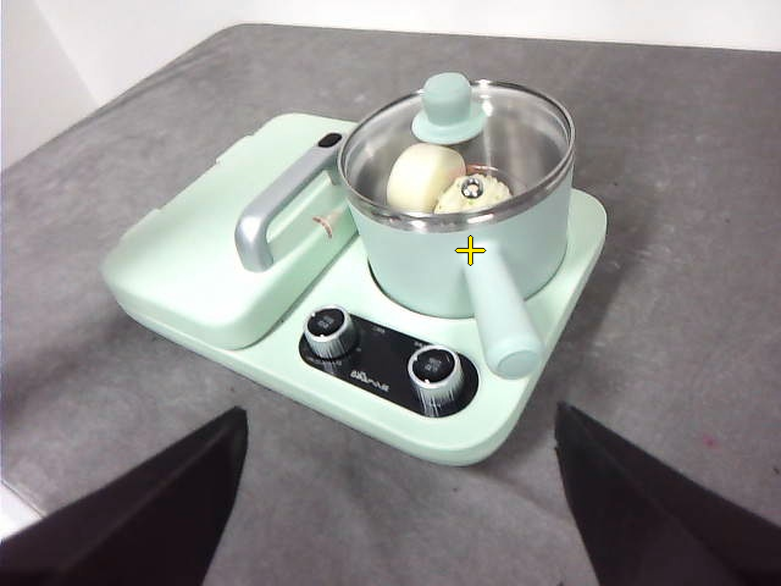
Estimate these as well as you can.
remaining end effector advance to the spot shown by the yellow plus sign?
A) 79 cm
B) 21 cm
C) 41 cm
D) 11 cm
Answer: B
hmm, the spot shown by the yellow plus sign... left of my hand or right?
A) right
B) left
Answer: A
